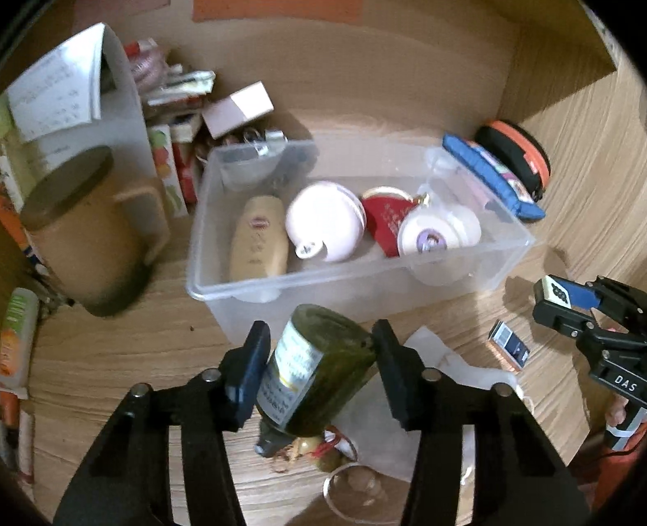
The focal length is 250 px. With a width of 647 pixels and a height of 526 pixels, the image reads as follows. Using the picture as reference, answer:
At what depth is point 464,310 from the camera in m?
0.203

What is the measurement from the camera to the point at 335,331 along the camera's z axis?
0.320 feet

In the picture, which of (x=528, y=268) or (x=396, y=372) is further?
(x=528, y=268)

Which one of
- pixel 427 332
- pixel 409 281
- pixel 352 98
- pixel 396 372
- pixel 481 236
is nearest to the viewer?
pixel 396 372

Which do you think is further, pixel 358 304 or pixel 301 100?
pixel 301 100

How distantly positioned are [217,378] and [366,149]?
243 mm

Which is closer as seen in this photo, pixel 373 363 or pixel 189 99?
pixel 373 363

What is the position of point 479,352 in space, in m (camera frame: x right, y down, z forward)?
(0.132, 0.076, 0.175)

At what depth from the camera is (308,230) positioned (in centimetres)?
18.2

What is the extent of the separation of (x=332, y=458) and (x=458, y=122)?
1.635ft

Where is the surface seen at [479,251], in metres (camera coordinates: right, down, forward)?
(0.105, -0.007, 0.145)

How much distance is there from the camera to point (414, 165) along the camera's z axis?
27.1 centimetres

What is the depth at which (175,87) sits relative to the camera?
0.510ft

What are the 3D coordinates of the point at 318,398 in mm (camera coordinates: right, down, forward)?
(-2, 53, 88)

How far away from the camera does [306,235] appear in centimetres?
18.5

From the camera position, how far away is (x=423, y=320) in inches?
7.62

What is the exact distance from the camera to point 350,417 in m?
0.114

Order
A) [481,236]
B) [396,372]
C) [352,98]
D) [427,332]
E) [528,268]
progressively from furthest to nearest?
1. [352,98]
2. [528,268]
3. [481,236]
4. [427,332]
5. [396,372]

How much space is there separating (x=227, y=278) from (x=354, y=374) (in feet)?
0.373

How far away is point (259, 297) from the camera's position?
0.119 meters

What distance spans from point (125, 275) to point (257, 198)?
137 millimetres

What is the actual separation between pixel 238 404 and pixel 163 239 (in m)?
0.148

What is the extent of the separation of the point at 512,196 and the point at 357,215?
25.4cm
